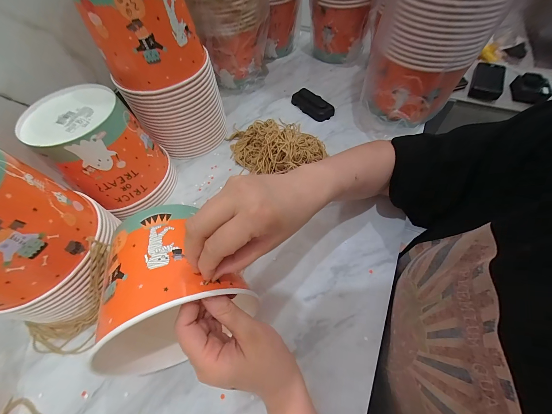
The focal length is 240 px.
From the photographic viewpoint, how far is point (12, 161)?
23.8 centimetres

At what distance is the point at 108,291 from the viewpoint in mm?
223

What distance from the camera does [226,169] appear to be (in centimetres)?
47.4

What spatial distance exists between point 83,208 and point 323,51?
0.67 meters

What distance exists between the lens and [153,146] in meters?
0.40

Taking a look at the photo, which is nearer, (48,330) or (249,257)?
(249,257)

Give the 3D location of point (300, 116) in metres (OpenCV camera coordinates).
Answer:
(0.057, -0.210, 0.546)

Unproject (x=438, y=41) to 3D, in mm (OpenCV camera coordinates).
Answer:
(246, -250, 355)

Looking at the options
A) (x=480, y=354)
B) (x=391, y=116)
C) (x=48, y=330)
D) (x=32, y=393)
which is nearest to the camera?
(x=480, y=354)

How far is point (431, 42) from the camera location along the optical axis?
359 millimetres

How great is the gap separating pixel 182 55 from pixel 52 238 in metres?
0.30

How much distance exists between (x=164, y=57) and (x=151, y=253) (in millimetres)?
289

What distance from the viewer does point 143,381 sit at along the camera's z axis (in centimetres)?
29.8

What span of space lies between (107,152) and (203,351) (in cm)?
29.4

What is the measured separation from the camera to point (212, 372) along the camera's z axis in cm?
19.4

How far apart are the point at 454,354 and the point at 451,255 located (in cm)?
9.7

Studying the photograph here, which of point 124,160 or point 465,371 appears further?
point 124,160

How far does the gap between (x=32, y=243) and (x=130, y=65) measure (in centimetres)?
26.7

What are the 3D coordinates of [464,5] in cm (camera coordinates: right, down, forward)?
(25.3, -27.1, 31.6)

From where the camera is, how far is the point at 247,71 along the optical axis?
21.97 inches

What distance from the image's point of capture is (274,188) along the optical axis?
0.20 meters

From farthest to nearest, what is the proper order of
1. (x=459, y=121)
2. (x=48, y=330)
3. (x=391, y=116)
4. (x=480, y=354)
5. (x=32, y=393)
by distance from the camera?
(x=459, y=121)
(x=391, y=116)
(x=48, y=330)
(x=32, y=393)
(x=480, y=354)
